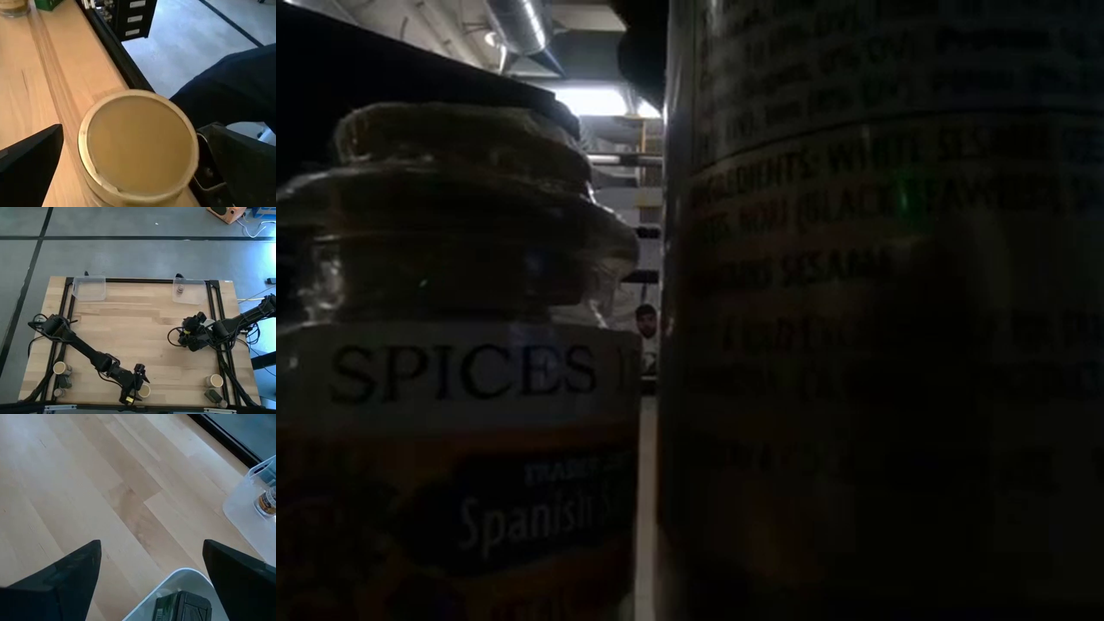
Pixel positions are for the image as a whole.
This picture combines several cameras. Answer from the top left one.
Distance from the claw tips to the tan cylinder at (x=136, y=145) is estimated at 1.5 centimetres.
